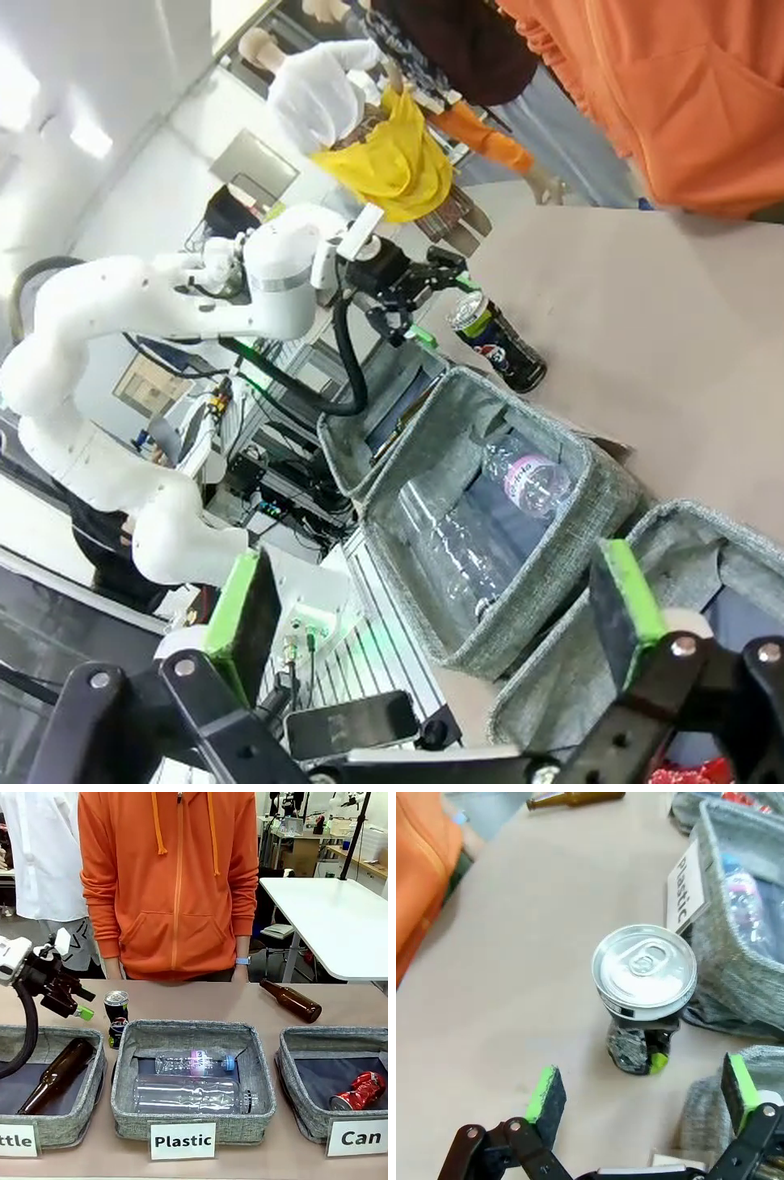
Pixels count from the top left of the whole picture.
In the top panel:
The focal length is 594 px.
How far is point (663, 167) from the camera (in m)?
0.551
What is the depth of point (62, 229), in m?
3.954
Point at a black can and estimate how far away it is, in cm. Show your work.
Position in the image: (495, 340)
Edge pixels: (459, 304), (539, 383)
Size in pixels = sqrt((539 - 459)^2 + (383 - 304)^2) = 112 px
Real size: about 14.1 cm
Depth = focal length * real size / size in pixels = 594 * 14.1 / 112 = 74.8 cm
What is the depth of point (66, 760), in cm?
6.9
